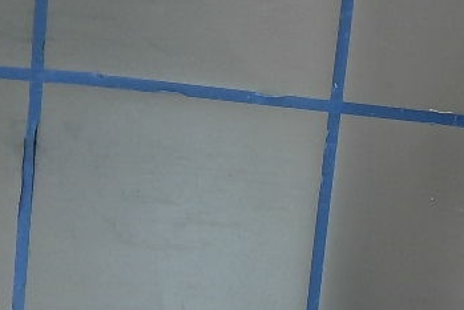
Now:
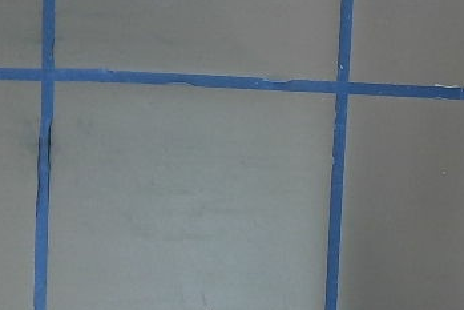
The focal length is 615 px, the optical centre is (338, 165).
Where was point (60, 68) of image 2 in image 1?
[50, 69]
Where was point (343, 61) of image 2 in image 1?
[338, 80]
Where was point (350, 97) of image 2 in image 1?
[342, 117]
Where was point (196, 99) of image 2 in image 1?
[186, 109]
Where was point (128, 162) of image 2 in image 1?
[114, 169]
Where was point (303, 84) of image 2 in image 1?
[296, 100]
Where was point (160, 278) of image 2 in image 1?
[140, 287]
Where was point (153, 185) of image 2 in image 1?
[138, 193]
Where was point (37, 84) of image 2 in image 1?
[26, 84]
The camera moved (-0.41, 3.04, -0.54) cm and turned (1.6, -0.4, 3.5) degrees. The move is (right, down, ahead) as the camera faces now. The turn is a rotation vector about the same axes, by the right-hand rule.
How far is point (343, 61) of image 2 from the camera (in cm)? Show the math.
Match in image 1: (338, 80)
Lens distortion: small
Corrected for the turn = (338, 80) rotated by (-1.6, 0.4, -3.5) degrees = (338, 97)
Disparity in y = 97 - 61 = 36 px
Pixels from centre = 97 - 165 = -68 px
Depth = (focal length * move down - pixels from centre * move ahead) / disparity = (615 * 3.04 - (-68) * (-0.54)) / 36 = (1869.6 - 36.72) / 36 = 1832.88 / 36 = 50.9 cm
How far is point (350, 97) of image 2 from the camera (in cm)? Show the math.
Match in image 1: (342, 117)
Lens distortion: small
Corrected for the turn = (342, 117) rotated by (-1.6, 0.4, -3.5) degrees = (344, 134)
Disparity in y = 134 - 97 = 37 px
Pixels from centre = 134 - 165 = -31 px
Depth = (focal length * move down - pixels from centre * move ahead) / disparity = (615 * 3.04 - (-31) * (-0.54)) / 37 = (1869.6 - 16.74) / 37 = 1852.86 / 37 = 50.1 cm
